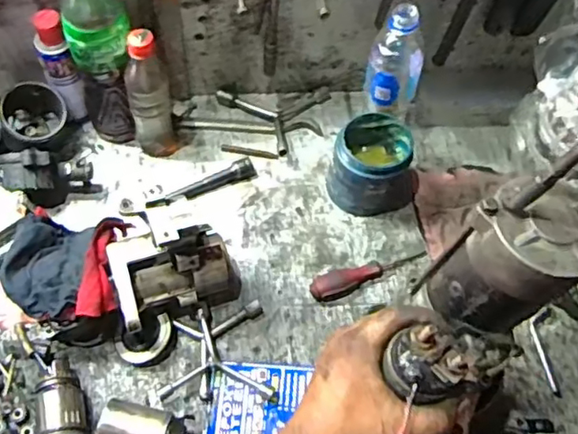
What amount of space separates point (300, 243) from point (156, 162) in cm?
23.2

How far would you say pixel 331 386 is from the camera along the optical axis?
1.458 ft

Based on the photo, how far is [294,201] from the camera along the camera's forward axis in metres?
0.810

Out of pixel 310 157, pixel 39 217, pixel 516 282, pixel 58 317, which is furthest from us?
pixel 310 157

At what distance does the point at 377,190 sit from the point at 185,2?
0.336m

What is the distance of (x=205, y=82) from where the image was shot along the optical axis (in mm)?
869

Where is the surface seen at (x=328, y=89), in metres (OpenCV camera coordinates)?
(0.054, -0.187, 0.920)

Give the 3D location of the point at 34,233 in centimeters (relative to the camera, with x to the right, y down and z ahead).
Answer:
(-28.5, 1.8, 62.6)

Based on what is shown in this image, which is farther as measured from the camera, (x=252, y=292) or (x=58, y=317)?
(x=252, y=292)

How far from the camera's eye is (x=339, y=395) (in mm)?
439

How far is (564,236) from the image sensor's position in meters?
0.422

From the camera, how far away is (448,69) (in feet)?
2.859

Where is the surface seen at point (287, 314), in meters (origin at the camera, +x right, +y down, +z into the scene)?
(-0.004, 0.120, 0.723)

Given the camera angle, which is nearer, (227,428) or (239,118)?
(227,428)

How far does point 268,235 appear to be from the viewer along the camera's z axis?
77.7 centimetres

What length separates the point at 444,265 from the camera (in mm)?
490

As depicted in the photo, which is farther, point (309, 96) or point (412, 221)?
point (309, 96)

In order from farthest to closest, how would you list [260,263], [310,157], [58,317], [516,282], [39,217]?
[310,157], [260,263], [39,217], [58,317], [516,282]

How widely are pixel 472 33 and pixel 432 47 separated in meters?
0.056

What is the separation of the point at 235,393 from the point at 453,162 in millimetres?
445

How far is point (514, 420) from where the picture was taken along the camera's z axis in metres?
0.677

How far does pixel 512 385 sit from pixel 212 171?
0.455 meters

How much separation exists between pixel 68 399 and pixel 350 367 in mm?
331
